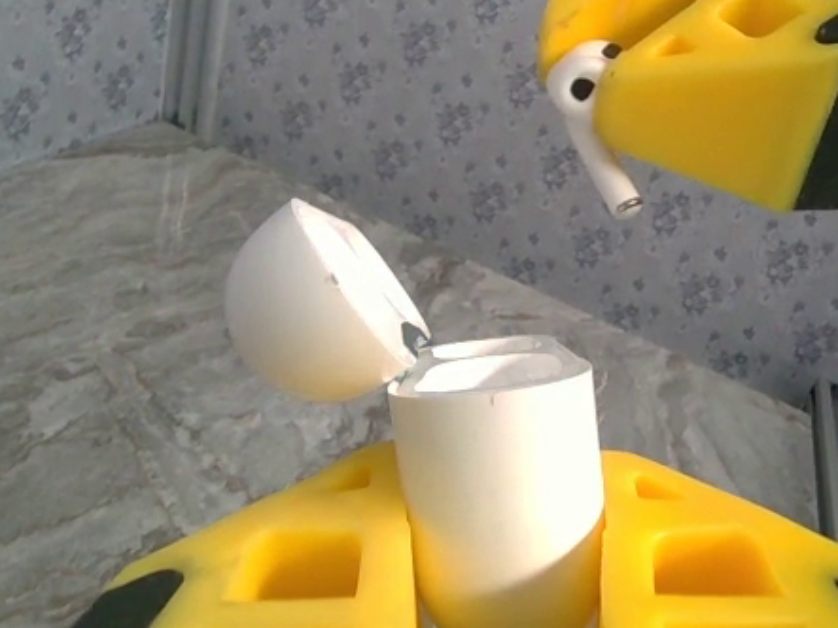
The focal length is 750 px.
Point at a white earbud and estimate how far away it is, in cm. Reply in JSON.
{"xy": [572, 78], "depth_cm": 13.0}
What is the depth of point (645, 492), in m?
0.080
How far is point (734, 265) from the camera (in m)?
0.708
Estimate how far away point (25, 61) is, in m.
0.631
